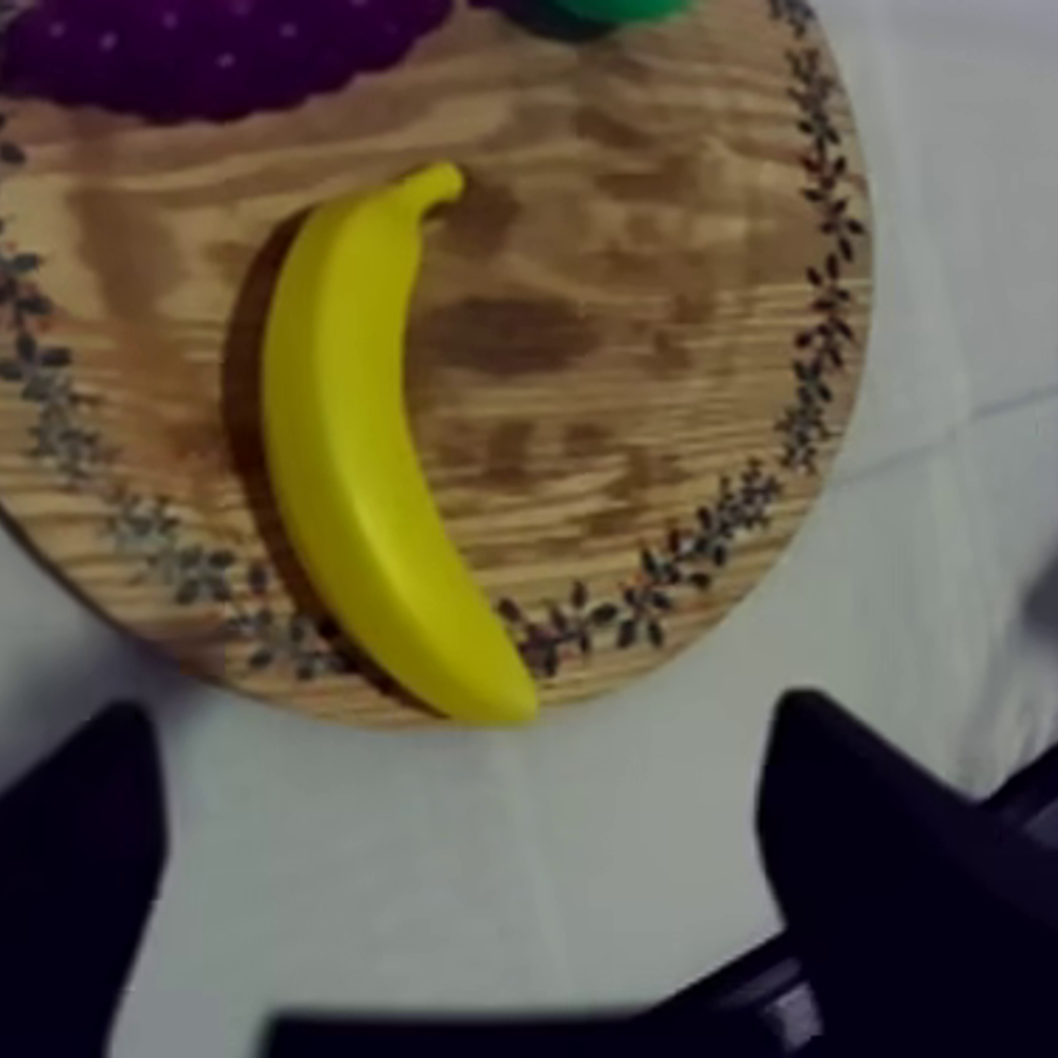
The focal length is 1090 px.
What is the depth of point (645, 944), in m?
0.348
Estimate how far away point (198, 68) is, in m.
0.249
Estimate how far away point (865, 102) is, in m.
0.395
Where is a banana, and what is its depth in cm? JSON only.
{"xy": [361, 465], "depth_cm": 26.0}
